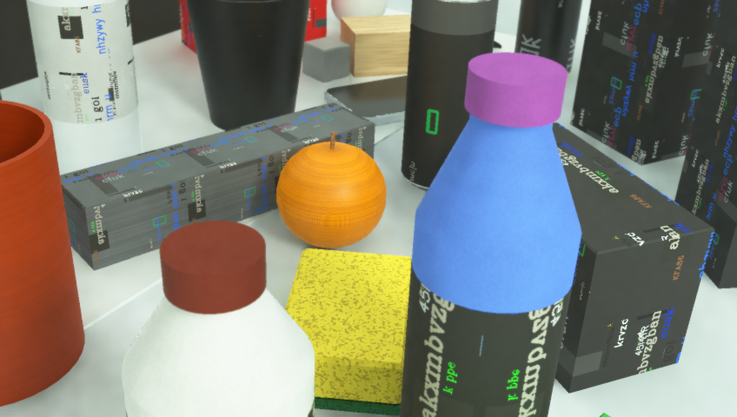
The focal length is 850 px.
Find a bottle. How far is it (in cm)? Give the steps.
Pixel: (494, 252)
Opposite edges: (413, 231), (579, 244)
Size in pixels = √((579 - 413)² + (244 - 231)²) = 167 px
Real size ≈ 5.3 cm
Depth = focal length · real size / size in pixels = 850 · 5.3 / 167 = 27.0 cm
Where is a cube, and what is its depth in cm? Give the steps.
Pixel: (326, 59)
Opposite edges: (326, 37), (326, 82)
Size in pixels = 82 - 37 = 45 px
Real size ≈ 4.0 cm
Depth = focal length · real size / size in pixels = 850 · 4.0 / 45 = 75.6 cm
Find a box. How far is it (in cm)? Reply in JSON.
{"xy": [194, 182], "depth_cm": 48.5}
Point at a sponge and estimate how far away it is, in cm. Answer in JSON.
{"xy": [354, 327], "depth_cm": 38.7}
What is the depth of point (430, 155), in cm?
55.0
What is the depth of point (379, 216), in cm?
48.7
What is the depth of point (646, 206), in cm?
39.6
